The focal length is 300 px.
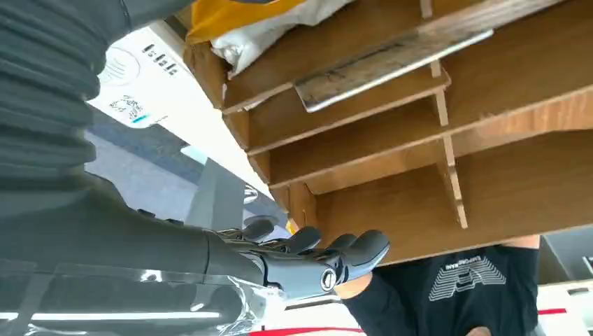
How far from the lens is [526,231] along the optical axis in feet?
0.585

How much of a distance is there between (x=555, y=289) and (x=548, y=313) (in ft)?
3.786

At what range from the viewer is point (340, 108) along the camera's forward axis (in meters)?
0.153

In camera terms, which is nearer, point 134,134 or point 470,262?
point 470,262

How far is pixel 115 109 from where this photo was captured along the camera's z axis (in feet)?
0.704

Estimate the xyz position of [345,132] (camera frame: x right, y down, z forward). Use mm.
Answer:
(28, -22, 178)

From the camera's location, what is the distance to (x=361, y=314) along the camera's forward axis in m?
0.668

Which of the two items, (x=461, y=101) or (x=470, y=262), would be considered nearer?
(x=461, y=101)

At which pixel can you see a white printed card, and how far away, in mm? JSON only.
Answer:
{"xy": [140, 80], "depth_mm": 197}

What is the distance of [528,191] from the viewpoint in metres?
0.187

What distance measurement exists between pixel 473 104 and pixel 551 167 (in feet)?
0.287

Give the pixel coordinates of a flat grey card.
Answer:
[391,66]

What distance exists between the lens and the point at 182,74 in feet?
0.649

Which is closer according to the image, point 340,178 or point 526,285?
point 340,178

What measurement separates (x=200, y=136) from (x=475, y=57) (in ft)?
0.773

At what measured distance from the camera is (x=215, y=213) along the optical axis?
4.145 ft

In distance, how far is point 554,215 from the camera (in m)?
0.176

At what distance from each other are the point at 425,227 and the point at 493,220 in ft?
0.132

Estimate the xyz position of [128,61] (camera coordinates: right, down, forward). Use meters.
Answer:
(-0.104, -0.067, 0.185)
